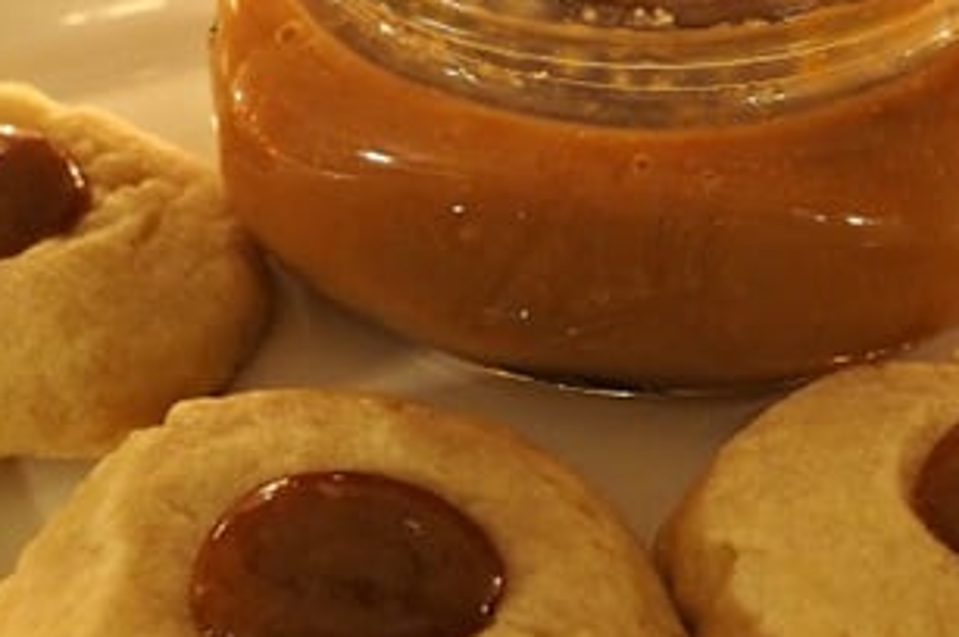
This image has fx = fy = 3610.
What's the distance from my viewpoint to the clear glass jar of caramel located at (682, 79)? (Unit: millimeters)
around 344 mm
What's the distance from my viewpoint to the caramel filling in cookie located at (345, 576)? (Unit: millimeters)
around 324 mm
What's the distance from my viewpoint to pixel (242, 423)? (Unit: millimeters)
around 346 mm
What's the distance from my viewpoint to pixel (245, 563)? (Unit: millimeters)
around 326 mm
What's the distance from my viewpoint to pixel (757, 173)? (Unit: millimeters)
around 345 mm
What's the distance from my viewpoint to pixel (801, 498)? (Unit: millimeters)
around 335 mm
